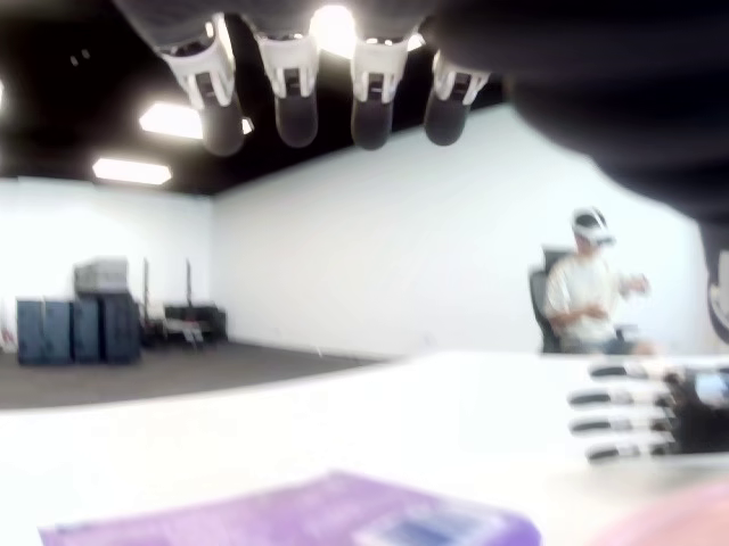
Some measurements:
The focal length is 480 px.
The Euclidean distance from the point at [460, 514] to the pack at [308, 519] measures 4 centimetres.
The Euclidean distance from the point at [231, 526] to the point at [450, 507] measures 6 centimetres.
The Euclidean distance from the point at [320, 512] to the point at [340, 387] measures 62 centimetres.
